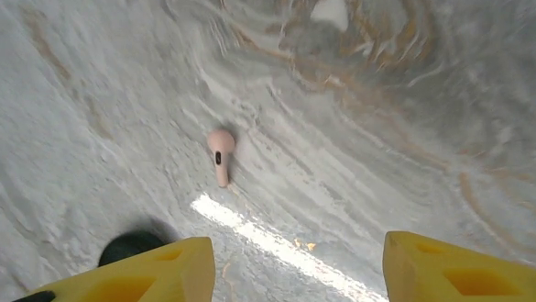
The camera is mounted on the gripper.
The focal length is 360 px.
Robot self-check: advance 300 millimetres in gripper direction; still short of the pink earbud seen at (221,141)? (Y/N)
N
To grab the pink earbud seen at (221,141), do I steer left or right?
Left
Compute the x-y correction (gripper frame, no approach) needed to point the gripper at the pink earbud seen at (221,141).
42 millimetres left / 27 millimetres down
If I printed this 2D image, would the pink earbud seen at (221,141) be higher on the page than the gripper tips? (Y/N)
Y
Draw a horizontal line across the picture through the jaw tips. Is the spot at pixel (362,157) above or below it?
Above
